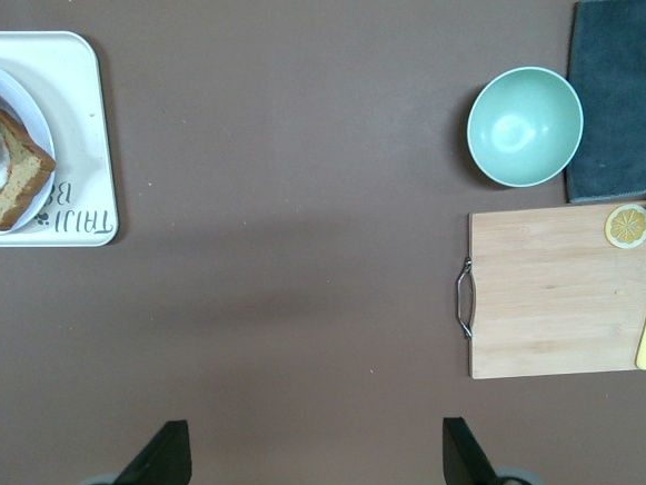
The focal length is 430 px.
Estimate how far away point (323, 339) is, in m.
0.612
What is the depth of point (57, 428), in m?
0.653
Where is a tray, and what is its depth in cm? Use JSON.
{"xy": [56, 66], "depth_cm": 53.6}
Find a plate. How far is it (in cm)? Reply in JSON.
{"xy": [6, 89], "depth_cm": 53.6}
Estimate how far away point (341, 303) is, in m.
0.599
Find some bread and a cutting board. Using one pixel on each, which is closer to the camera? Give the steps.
Bread: at (30, 169), depth ≈ 51.8 cm
Cutting board: at (562, 297), depth ≈ 57.9 cm
Depths: 51.8 < 57.9
Answer: bread
